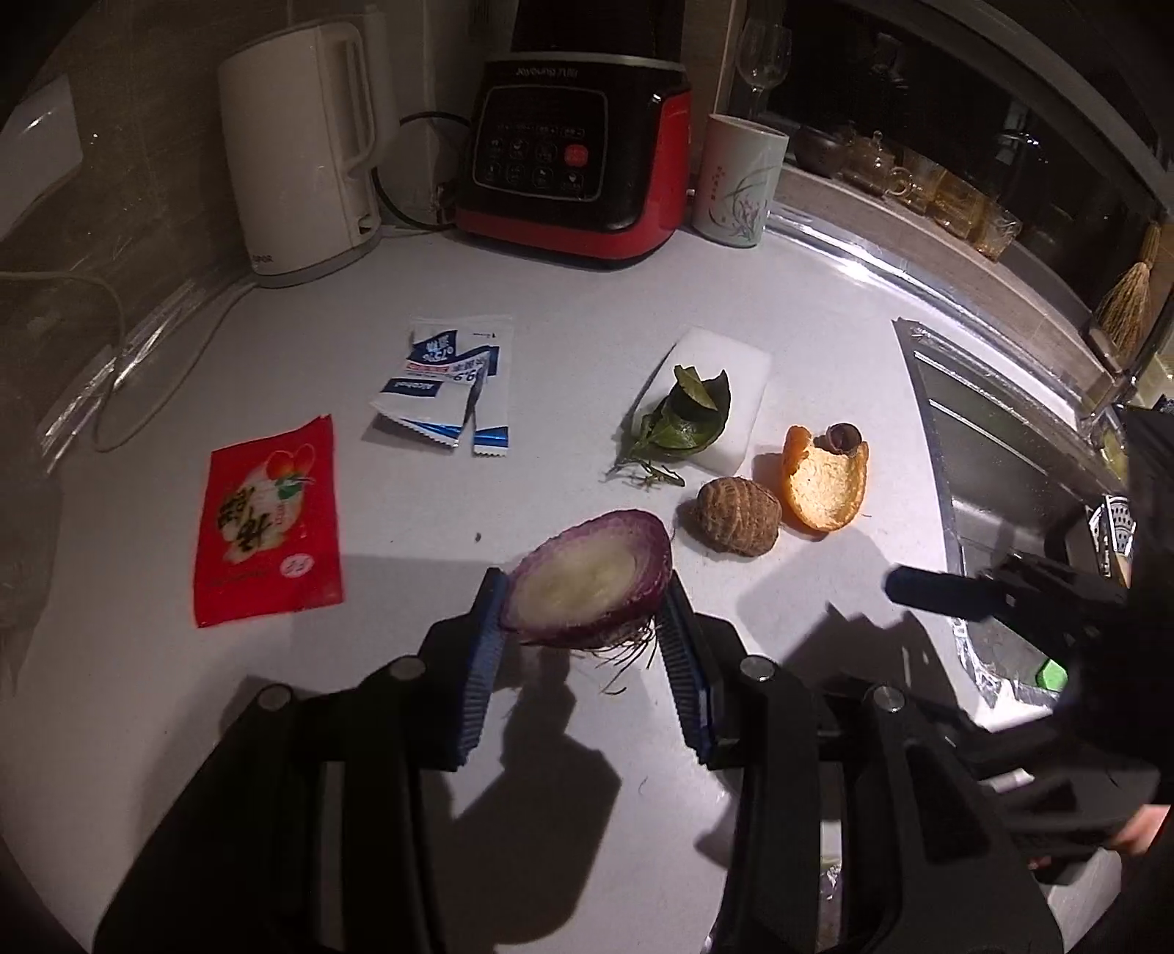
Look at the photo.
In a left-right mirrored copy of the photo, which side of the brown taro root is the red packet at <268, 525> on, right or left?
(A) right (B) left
(A)
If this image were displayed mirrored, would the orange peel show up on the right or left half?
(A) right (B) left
(B)
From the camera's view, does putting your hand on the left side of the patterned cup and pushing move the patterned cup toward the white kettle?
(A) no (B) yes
(A)
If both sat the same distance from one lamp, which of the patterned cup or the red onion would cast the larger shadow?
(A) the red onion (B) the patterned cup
(B)
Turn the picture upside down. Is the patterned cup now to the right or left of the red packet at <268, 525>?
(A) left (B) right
(A)
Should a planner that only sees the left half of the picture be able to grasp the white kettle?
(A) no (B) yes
(B)
